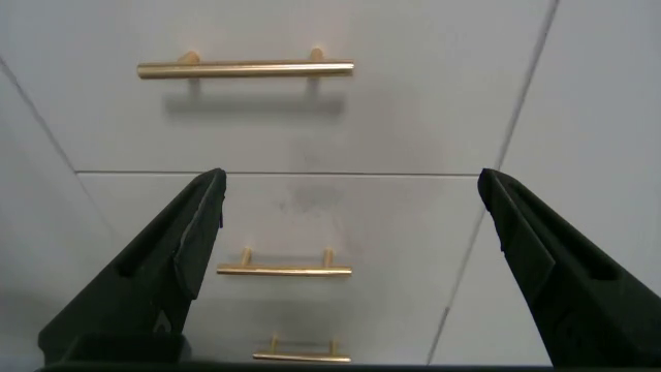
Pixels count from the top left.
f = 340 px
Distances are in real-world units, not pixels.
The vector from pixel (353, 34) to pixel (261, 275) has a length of 10.3 inches.
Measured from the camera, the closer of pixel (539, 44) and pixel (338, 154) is pixel (539, 44).
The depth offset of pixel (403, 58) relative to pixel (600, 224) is -4.1 inches.
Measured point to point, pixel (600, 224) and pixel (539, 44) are 8.5 inches apart.
